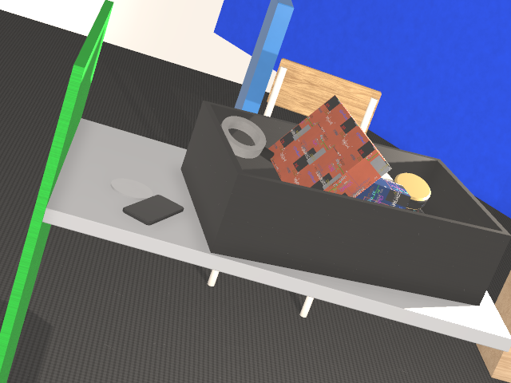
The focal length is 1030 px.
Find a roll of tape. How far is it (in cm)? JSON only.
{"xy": [249, 131], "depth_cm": 224.6}
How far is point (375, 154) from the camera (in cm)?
199.7
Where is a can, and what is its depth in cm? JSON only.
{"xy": [414, 189], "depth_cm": 222.4}
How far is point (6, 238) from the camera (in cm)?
379.1
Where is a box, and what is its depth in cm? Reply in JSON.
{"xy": [329, 153], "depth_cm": 209.3}
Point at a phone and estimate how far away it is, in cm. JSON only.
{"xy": [152, 210], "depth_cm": 203.8}
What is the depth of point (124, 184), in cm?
212.0
